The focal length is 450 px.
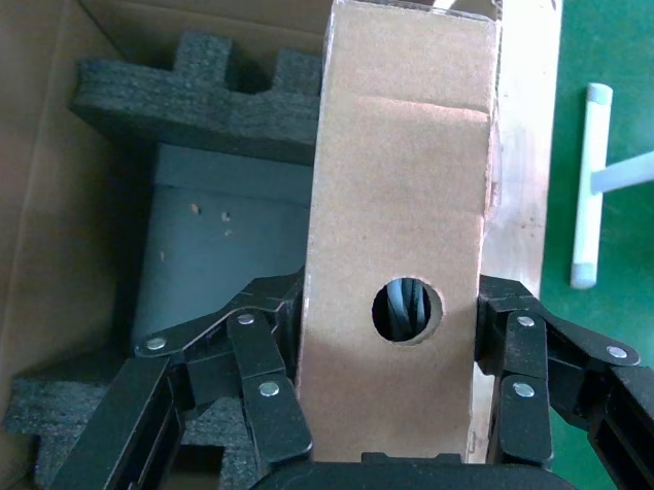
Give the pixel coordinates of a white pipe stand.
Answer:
(588, 182)

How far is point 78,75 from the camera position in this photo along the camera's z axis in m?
0.394

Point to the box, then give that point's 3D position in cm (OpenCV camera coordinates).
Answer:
(398, 182), at (2.0, -1.8, 12.7)

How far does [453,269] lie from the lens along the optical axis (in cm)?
12.6

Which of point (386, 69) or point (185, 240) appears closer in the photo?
point (386, 69)

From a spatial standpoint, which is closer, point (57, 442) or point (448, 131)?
point (448, 131)

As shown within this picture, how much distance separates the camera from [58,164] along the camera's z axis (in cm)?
38.6

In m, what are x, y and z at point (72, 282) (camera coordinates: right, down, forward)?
(-0.227, 0.034, 0.420)

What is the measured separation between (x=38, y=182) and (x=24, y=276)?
0.241 feet

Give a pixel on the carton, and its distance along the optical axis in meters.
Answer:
[7, 203], 0.338 meters

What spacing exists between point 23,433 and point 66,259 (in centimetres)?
14.1

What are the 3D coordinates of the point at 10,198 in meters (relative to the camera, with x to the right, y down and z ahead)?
(-0.227, -0.034, 0.341)

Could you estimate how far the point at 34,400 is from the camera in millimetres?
362

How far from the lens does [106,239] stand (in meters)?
0.455

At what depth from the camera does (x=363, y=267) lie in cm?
12.6

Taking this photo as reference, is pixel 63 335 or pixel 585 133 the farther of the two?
pixel 585 133

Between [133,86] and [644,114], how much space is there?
1.371m

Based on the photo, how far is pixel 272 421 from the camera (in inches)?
3.28

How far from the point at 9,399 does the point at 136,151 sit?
23.3 cm

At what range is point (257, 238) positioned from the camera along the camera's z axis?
0.439m
